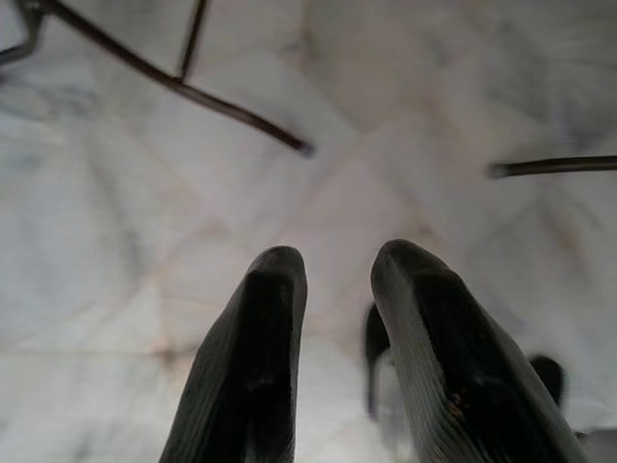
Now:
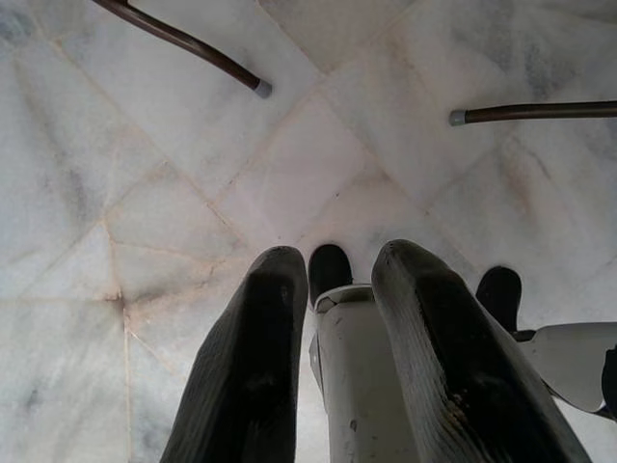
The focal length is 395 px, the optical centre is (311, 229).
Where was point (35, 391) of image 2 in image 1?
[86, 443]
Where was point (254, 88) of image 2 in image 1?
[297, 149]
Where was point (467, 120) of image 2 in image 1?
[509, 172]
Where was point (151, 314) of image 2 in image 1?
hidden
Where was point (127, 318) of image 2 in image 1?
[175, 372]
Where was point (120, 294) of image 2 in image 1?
[170, 348]
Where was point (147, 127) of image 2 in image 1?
[198, 188]
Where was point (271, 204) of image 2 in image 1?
[314, 259]
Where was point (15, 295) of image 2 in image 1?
[73, 348]
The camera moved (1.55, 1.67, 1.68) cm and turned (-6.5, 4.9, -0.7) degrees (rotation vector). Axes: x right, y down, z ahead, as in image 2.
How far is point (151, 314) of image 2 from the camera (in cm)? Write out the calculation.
Match in image 1: hidden, so can't triangulate
Estimated depth: about 67.7 cm
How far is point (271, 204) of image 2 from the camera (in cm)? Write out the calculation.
Match in image 1: (314, 259)
Lens distortion: small
Without the rotation = (314, 259) rotated by (6.5, -4.9, 0.7) degrees = (280, 214)
Parallax in y = 214 - 204 = 10 px
Pixels from centre = 214 - 229 = -15 px
Depth = (focal length * move down - pixels from centre * move ahead) / parallax = (395 * 1.67 - (-15) * 1.68) / 10 = (659.65 - (-25.2)) / 10 = 684.85 / 10 = 68.5 cm
